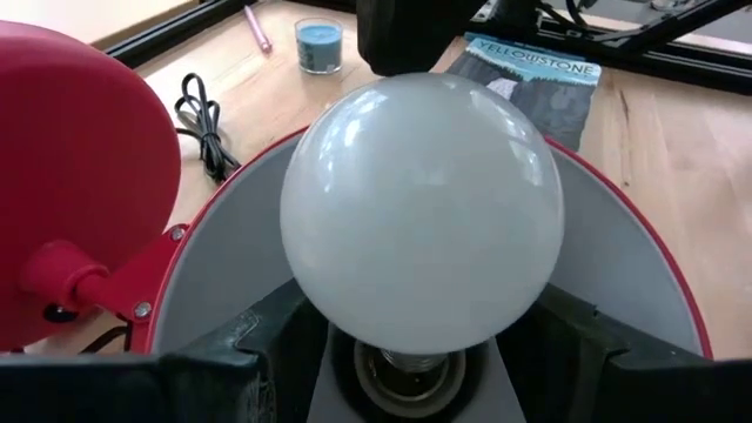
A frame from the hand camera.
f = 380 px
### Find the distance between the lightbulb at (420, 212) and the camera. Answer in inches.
Maybe 2.6 in.

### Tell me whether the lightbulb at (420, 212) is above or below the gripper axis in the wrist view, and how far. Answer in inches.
Shift 1.3 in up to line up.

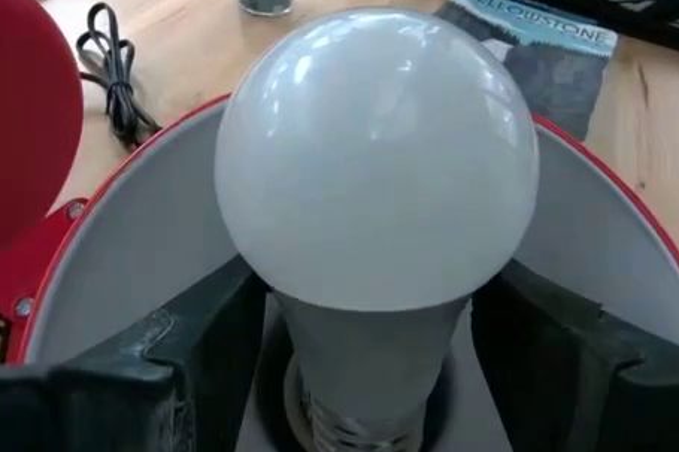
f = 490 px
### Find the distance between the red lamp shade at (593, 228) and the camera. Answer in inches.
Maybe 4.6 in.

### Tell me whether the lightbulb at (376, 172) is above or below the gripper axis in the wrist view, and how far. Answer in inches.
Shift 1.4 in up to line up.

